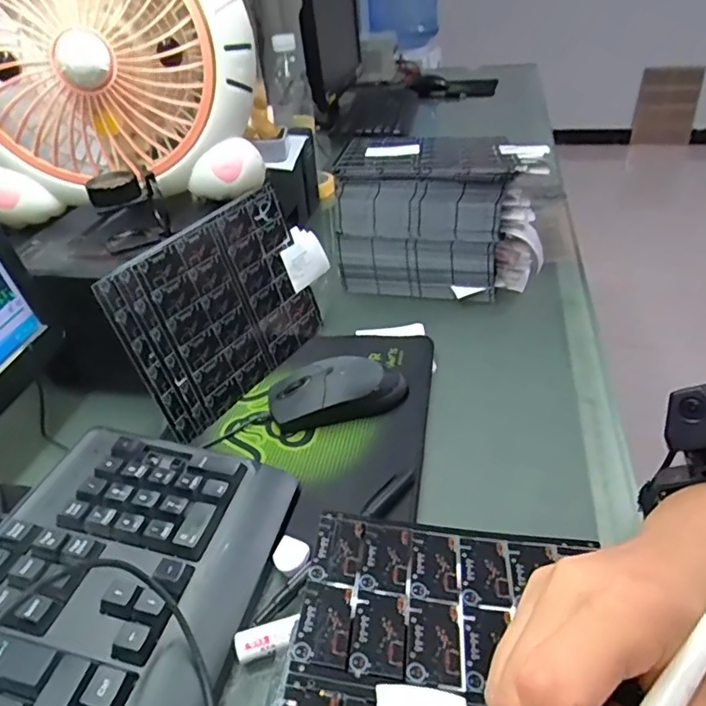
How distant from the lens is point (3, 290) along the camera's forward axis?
0.405 m

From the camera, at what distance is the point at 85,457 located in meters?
0.388

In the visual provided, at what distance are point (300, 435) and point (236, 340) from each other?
4.03 inches

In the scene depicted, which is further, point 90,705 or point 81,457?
point 81,457

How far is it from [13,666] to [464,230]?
19.53 inches

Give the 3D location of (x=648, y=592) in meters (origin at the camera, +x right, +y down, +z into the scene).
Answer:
(0.098, 0.079, 0.185)

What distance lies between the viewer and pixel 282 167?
2.106 feet

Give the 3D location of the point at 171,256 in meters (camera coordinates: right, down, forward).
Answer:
(-0.137, -0.073, 0.421)

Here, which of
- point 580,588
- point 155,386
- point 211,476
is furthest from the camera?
point 155,386

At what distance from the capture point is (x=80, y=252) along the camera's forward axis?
462 mm

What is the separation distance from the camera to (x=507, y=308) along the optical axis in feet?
1.975

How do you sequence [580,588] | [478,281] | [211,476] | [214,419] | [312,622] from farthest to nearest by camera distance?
1. [478,281]
2. [214,419]
3. [211,476]
4. [312,622]
5. [580,588]

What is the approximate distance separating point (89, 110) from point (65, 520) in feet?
1.061

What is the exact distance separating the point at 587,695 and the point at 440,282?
1.572 ft

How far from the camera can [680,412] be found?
0.905 feet

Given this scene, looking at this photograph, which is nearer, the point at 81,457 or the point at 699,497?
the point at 699,497

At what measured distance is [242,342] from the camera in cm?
48.4

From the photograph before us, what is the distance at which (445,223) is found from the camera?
22.62 inches

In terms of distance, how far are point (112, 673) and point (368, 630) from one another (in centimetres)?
13.0

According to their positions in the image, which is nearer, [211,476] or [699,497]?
[699,497]

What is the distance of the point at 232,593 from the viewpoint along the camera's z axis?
12.68 inches

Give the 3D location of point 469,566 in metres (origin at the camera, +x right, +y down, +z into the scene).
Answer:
(0.057, 0.105, 0.274)

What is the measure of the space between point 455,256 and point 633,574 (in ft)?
1.430
